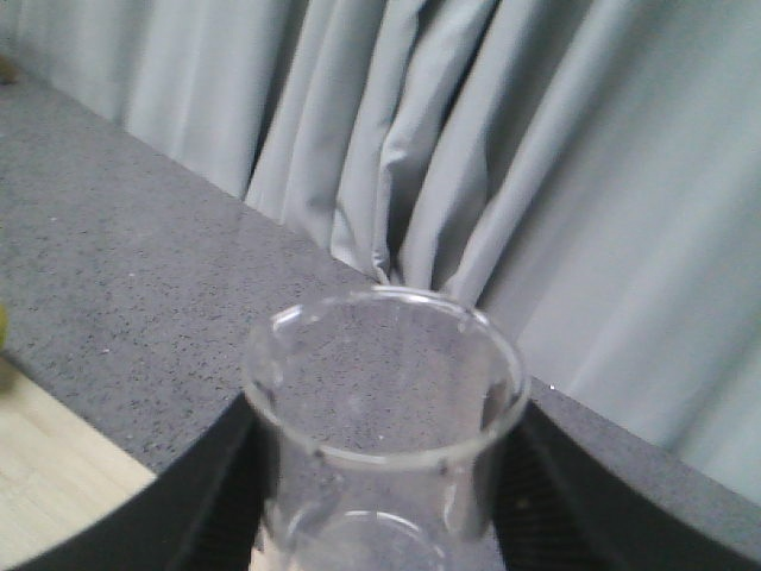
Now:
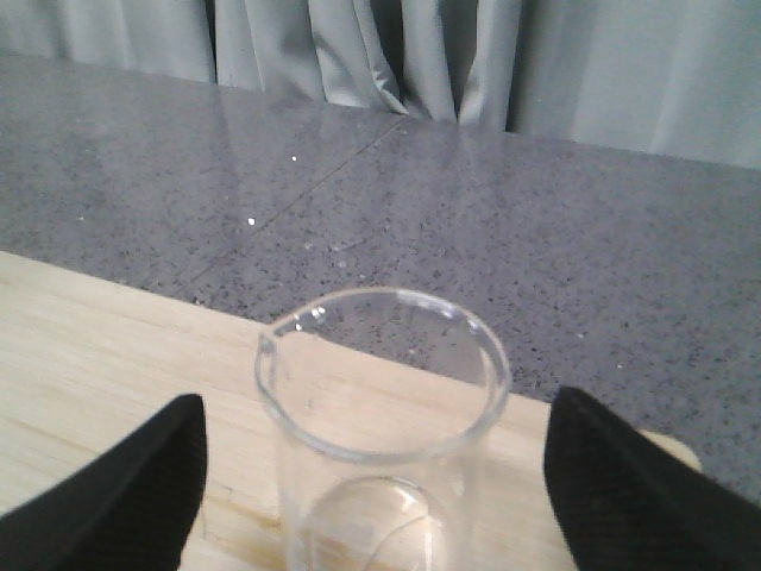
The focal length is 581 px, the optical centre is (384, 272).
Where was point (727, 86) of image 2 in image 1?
[633, 372]
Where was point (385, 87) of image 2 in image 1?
[379, 265]
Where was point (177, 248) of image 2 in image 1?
[177, 407]
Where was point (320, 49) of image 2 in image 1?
[338, 212]
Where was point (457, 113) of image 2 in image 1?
hidden
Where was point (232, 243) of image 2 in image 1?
[219, 413]
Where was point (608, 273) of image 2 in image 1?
hidden
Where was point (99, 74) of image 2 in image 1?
[146, 158]
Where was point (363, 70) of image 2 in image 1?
[366, 246]
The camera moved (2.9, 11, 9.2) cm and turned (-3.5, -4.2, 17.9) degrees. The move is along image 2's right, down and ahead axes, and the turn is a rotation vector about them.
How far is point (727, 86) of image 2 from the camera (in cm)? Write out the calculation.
Same point in image 1: (633, 372)
Lens distortion: small
Without the rotation = (633, 372) rotated by (3.5, 4.2, -17.9) degrees = (697, 249)
Shift in y = 249 − 86 = 163 px
Pixels from centre = 249 − 272 = -23 px
Depth = (focal length × move down − pixels from centre × move ahead) ÷ shift = (581 × 11 − (-23) × 9.2) ÷ 163 = (6391 − (-211.6)) ÷ 163 = 6602.6 ÷ 163 = 40.5 cm
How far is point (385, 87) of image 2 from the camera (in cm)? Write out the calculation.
Same point in image 1: (379, 265)
Lens distortion: small
Without the rotation = (379, 265) rotated by (3.5, 4.2, -17.9) degrees = (414, 225)
Shift in y = 225 − 87 = 138 px
Pixels from centre = 225 − 272 = -47 px
Depth = (focal length × move down − pixels from centre × move ahead) ÷ shift = (581 × 11 − (-47) × 9.2) ÷ 138 = (6391 − (-432.4)) ÷ 138 = 6823.4 ÷ 138 = 49.4 cm
